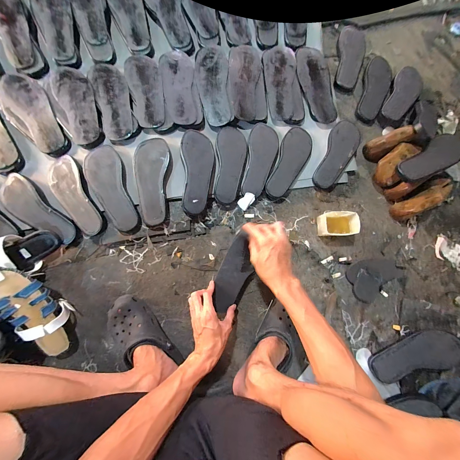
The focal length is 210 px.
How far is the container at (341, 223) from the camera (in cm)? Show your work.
Edge pixels: (316, 223), (360, 222)
Actual size ≈ 12.9 cm
Apparent size = sqrt((360 - 316)^2 + (223 - 222)^2) = 44 px
Depth = focal length * actual size / apparent size = 210 * 12.9 / 44 = 61.6 cm
